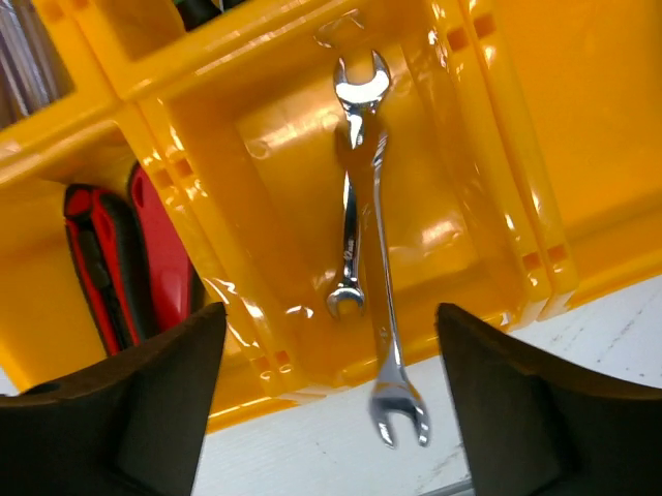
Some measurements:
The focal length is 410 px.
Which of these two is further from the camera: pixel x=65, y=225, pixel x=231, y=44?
Pixel x=65, y=225
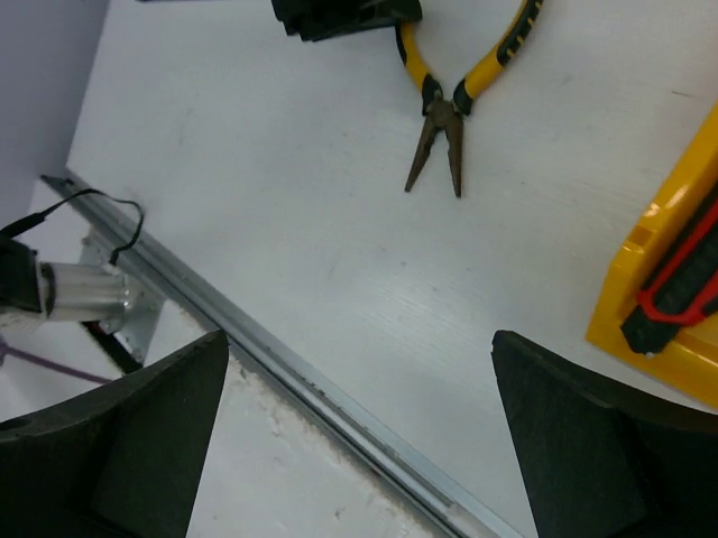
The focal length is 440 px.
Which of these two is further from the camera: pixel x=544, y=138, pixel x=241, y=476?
Pixel x=241, y=476
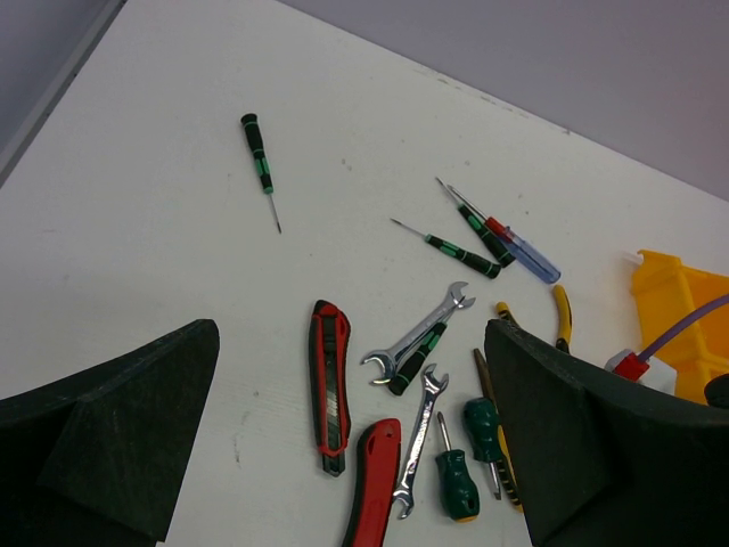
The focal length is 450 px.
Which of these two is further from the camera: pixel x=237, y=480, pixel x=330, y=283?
Pixel x=330, y=283
